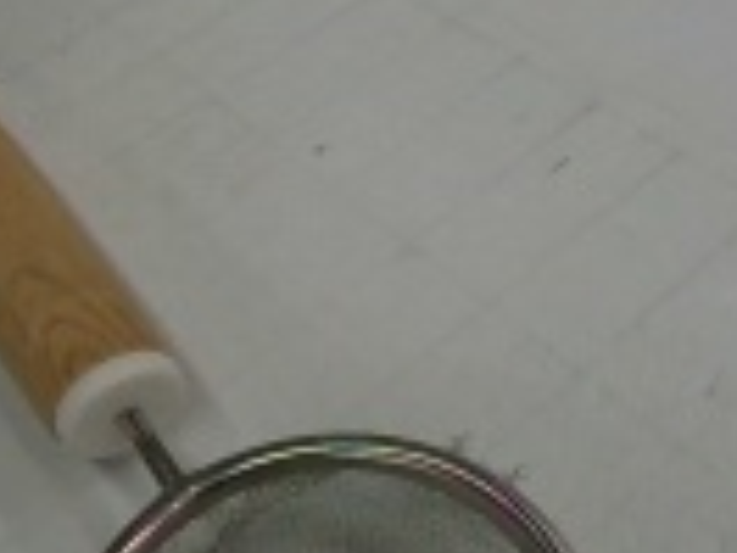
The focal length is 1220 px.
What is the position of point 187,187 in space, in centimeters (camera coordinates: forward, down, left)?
(22.2, -1.6, 3.3)

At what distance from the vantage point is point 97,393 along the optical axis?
17.3 centimetres

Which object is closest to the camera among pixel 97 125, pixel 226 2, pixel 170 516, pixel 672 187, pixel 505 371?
pixel 170 516

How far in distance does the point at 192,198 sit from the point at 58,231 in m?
0.032

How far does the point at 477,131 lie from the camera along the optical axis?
222mm

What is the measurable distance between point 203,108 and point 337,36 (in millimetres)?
32

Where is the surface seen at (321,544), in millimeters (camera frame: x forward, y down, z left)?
(170, 37, 7)

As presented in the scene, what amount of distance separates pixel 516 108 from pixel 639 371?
63mm

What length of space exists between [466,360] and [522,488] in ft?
0.080

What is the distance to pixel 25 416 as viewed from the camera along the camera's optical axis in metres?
0.191

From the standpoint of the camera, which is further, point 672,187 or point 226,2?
point 226,2

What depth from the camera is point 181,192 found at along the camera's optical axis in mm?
221

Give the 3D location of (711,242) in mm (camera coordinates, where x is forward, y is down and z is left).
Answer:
(197, -5, -55)

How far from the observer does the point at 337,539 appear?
170 mm

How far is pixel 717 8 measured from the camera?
23.7cm

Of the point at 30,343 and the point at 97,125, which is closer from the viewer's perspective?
the point at 30,343

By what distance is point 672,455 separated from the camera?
17.2 cm

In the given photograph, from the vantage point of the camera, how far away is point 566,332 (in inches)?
7.43

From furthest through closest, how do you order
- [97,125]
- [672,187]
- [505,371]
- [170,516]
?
[97,125], [672,187], [505,371], [170,516]

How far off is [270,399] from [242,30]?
0.095m

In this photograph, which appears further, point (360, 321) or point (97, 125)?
point (97, 125)

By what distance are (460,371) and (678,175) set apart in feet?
0.179

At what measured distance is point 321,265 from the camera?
0.205 meters
